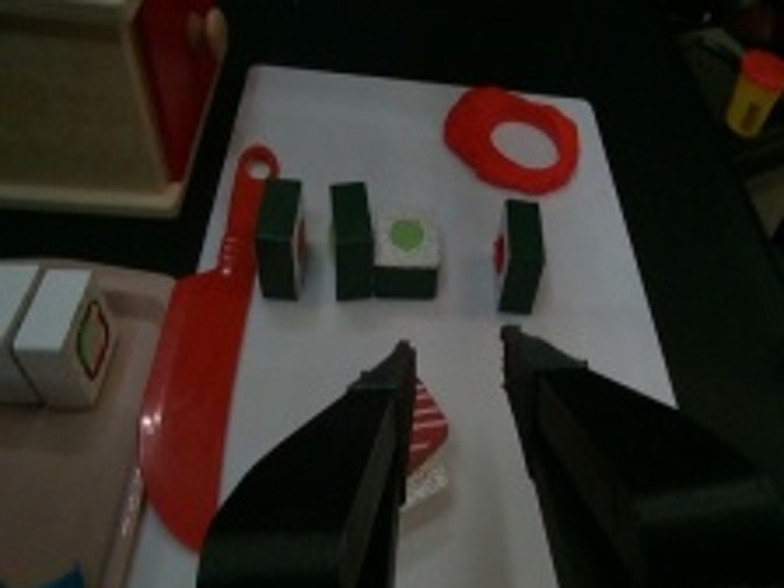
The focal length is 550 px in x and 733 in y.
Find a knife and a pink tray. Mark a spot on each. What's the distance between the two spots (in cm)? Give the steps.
Knife: pixel (183, 414), depth ≈ 27.4 cm
Pink tray: pixel (71, 481), depth ≈ 25.6 cm
Offset in the image plane ≈ 4.9 cm
Depth offset = 27.4 − 25.6 = 1.8 cm
Total distance = √(offset in the image plane² + depth offset²) = √(4.9² + 1.8²) = 5.2 cm
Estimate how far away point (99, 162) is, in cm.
31.2
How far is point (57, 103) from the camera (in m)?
0.286
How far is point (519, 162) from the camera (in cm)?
41.4
